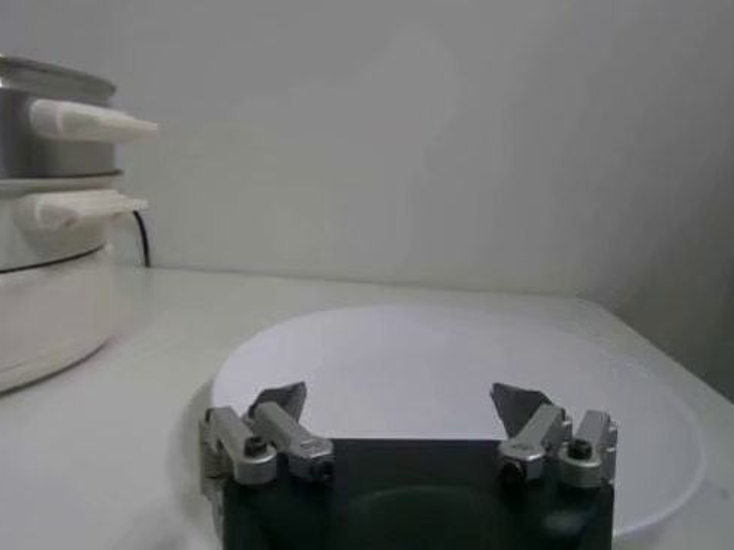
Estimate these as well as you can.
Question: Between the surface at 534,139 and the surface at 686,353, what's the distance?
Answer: 15.8 inches.

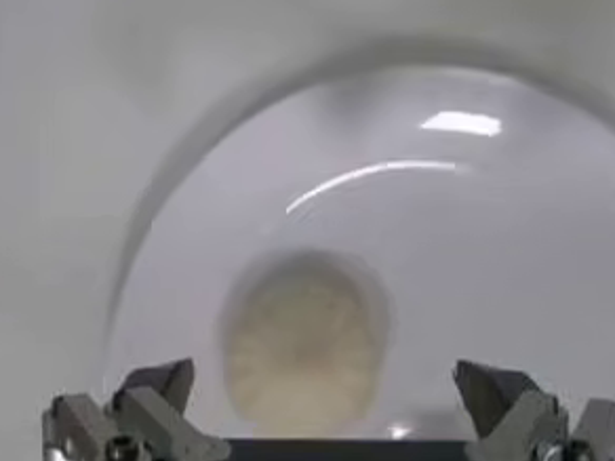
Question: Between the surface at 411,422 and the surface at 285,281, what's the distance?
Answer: 3.9 inches.

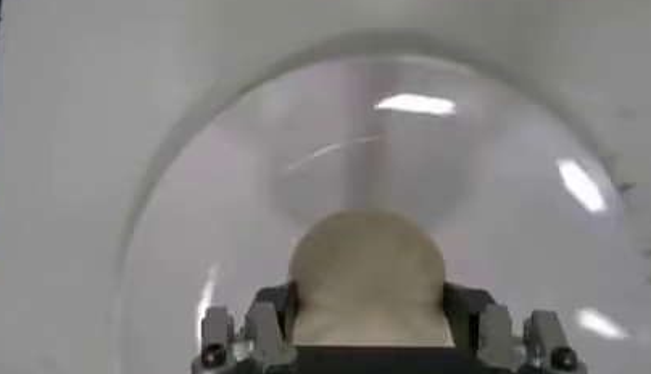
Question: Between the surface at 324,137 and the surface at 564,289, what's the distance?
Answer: 7.0 inches.

